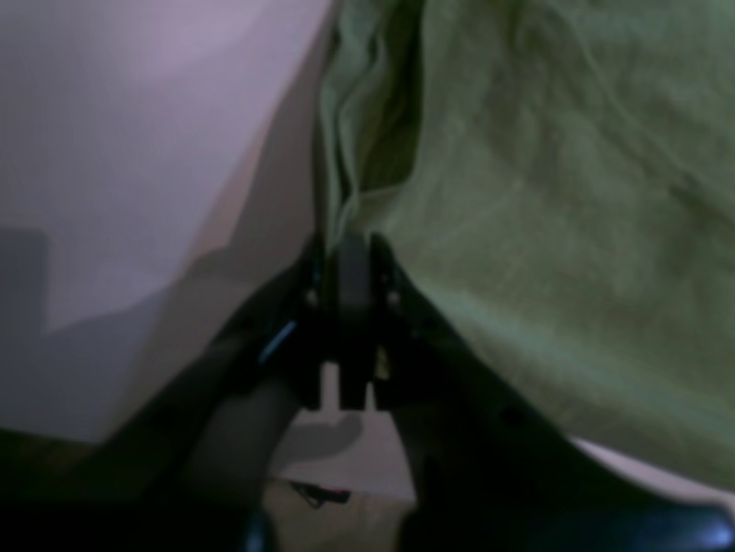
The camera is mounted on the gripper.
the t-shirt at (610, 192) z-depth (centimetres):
15
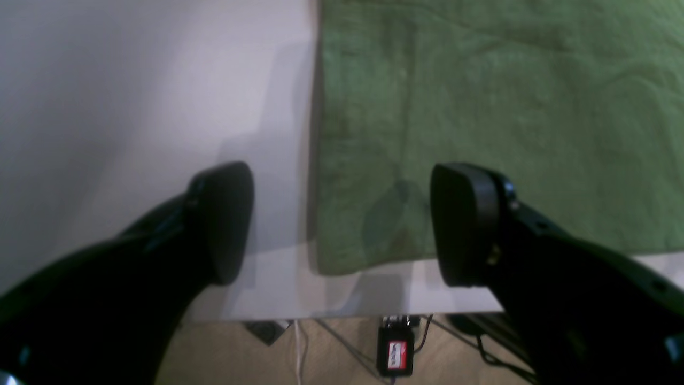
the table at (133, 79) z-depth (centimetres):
11
